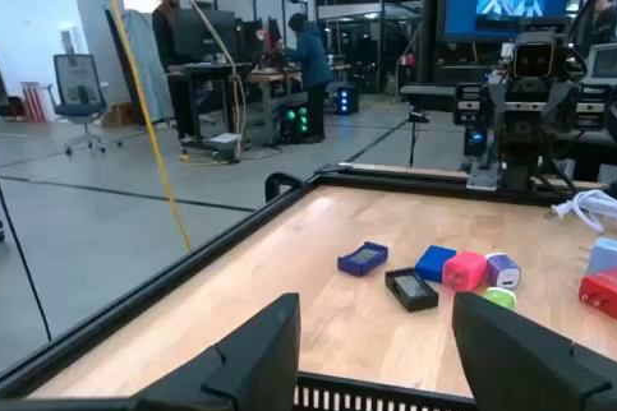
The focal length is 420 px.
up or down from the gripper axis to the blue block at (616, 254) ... down
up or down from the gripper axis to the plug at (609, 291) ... down
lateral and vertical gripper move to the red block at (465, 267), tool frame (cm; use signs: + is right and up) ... (12.7, -12.9)
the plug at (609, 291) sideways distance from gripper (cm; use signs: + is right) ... 25.8
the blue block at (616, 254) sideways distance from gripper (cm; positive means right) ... 28.4
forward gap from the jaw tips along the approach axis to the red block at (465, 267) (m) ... 0.309
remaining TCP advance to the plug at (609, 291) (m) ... 0.265
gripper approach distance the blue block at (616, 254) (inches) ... 12.0
